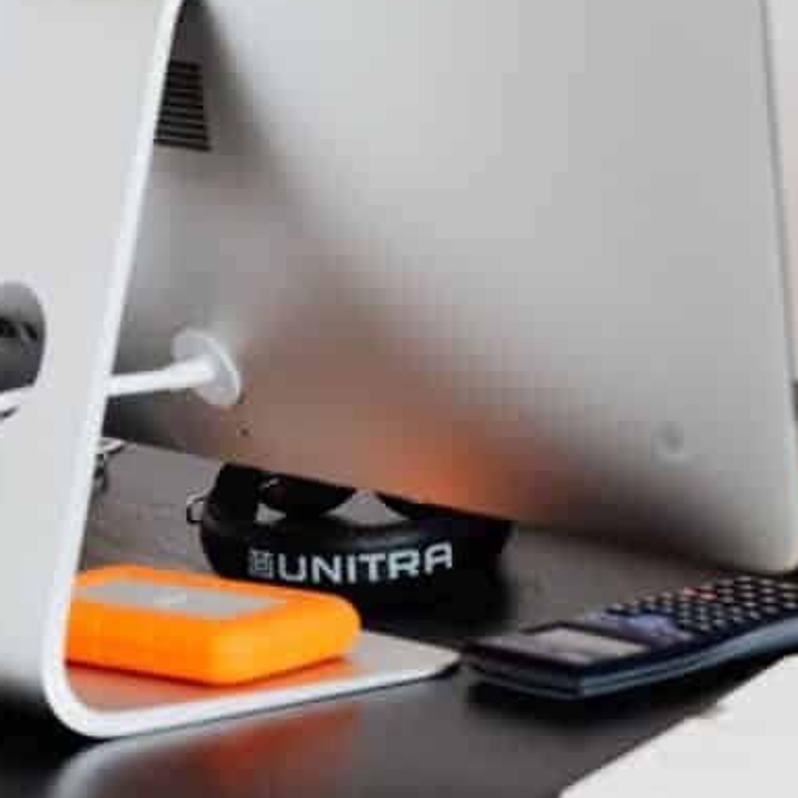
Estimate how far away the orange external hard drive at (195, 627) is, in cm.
225.1
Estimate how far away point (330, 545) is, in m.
2.386
